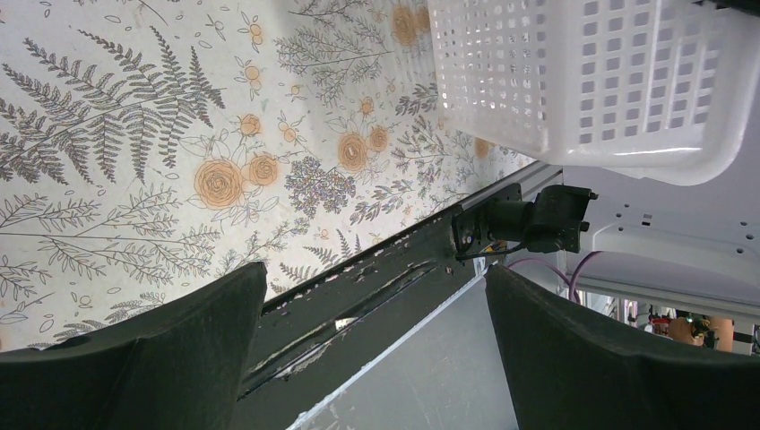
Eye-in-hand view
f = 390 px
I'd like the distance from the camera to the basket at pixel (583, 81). about 226 mm
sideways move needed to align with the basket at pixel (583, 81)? right 122 mm
